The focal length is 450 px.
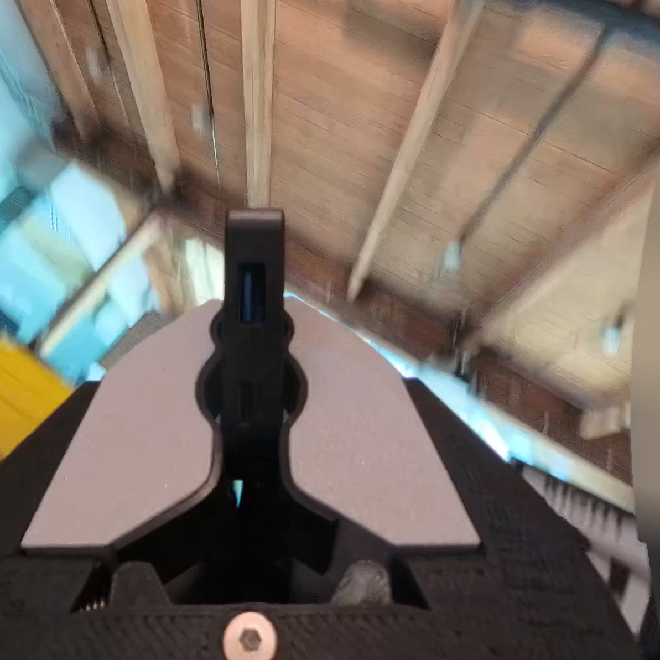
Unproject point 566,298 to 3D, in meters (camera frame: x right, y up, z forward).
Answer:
(1.766, 0.240, 3.830)

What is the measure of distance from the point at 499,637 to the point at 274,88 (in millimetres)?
4010

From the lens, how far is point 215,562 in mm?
95

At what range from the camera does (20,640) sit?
44 millimetres

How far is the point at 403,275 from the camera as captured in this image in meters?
4.621

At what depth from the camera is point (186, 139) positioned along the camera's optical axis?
460.3 centimetres

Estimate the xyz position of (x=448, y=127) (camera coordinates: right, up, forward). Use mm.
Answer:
(731, 1318, 3105)

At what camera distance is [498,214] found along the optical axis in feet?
11.376

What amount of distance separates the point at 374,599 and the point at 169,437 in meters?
0.042

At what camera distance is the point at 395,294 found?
5008 millimetres

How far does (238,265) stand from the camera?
0.094 meters

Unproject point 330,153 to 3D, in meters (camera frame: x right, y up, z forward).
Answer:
(-0.037, 1.464, 3.777)

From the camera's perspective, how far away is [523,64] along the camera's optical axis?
260.3 centimetres

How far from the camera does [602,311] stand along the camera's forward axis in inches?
148.15

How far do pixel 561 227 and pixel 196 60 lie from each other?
3113 mm
